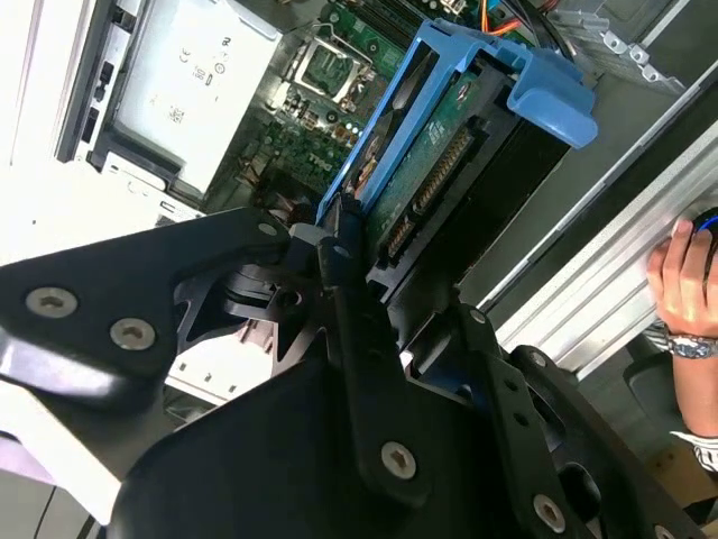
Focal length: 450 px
Question: Distance, the surface at (358, 453) to the surface at (551, 387) (cm)? Leave out the unit.
Answer: 6.6

Question: Please report how much more distance separates the camera from the surface at (700, 301) than from the surface at (153, 115). I need it in cm. Leave out the unit.
Answer: 16.8

Question: Give me the depth of the surface at (358, 453). I need it in cm. Leave out the unit.
Answer: 6.2

